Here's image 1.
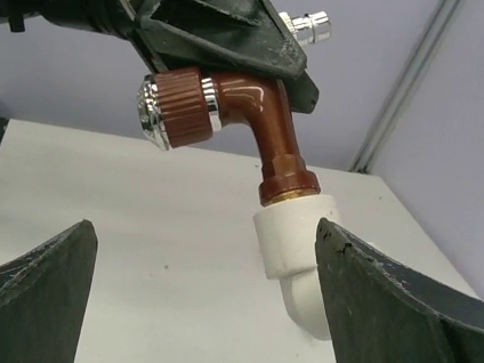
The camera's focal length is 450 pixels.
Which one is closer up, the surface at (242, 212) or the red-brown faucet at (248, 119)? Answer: When the surface at (242, 212) and the red-brown faucet at (248, 119) are compared by distance to the camera, the closer is the red-brown faucet at (248, 119).
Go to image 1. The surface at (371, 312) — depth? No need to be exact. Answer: The photo places the surface at (371, 312) at a depth of 0.10 meters.
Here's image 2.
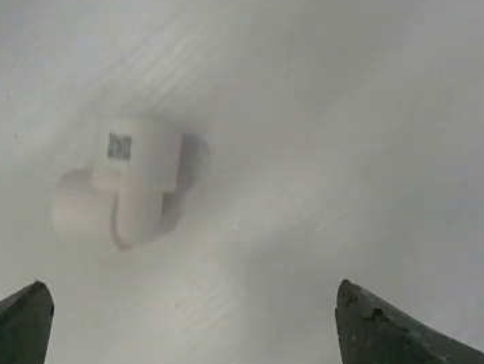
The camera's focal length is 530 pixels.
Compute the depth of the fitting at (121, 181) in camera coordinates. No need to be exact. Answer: The distance between the lens and the fitting at (121, 181) is 0.23 meters.
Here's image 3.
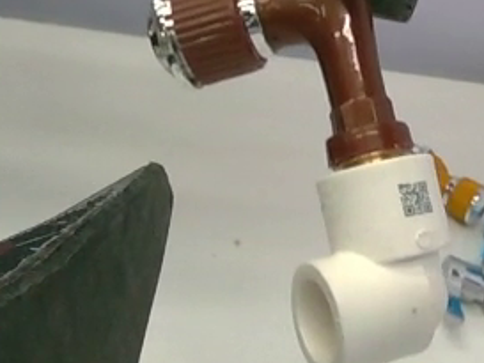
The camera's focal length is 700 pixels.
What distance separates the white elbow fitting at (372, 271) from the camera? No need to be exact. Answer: The distance between the lens and the white elbow fitting at (372, 271) is 0.20 meters.
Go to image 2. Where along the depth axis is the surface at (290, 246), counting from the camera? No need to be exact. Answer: The distance from the camera to the surface at (290, 246) is 0.23 meters.
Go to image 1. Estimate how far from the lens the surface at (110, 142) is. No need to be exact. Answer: Along the camera's viewing axis, the surface at (110, 142) is 0.71 meters out.
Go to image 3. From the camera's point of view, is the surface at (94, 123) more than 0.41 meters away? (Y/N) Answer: Y
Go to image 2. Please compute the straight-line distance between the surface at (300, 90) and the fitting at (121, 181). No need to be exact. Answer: The surface at (300, 90) and the fitting at (121, 181) are 0.09 meters apart.
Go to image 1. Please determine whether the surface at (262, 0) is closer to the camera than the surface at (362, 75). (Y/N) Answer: Y
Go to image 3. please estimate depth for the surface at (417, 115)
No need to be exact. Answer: Looking through the camera, the surface at (417, 115) is about 0.76 meters away.
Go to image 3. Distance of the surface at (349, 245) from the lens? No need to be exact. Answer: The camera sees the surface at (349, 245) at a depth of 0.20 meters.
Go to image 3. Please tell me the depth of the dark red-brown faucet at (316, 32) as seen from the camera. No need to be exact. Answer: Measured from the camera, the dark red-brown faucet at (316, 32) is 0.22 meters away.
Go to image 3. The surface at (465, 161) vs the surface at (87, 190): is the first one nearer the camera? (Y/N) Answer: N
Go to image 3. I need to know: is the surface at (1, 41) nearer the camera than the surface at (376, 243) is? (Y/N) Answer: N
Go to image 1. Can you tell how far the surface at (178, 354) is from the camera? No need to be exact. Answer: The surface at (178, 354) has a depth from the camera of 0.44 meters.
